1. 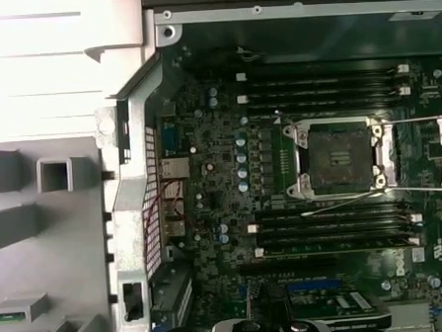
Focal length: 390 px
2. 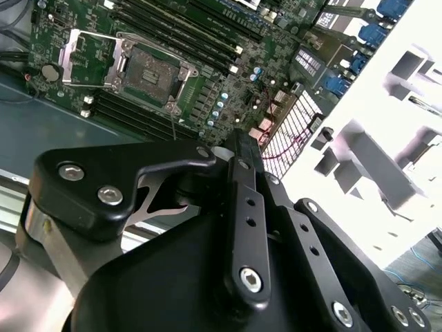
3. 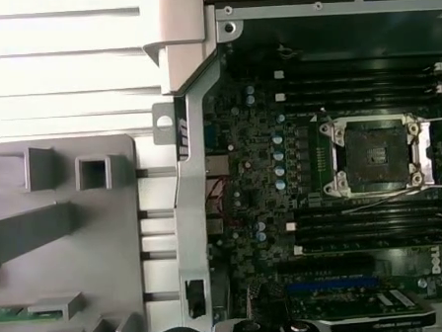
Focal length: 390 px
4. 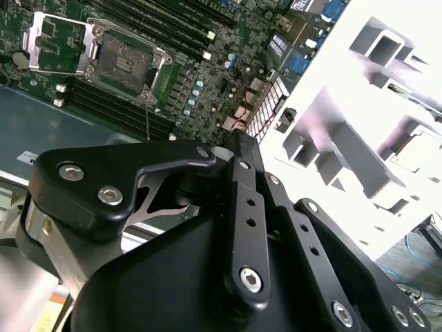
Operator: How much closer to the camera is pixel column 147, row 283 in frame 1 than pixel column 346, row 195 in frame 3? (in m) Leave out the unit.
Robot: 0.140
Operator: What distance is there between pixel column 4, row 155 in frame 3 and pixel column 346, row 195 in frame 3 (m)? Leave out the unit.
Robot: 0.310
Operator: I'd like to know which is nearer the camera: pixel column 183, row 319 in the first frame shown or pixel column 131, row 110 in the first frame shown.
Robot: pixel column 131, row 110 in the first frame shown
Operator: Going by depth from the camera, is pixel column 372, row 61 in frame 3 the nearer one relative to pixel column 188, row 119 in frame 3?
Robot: no
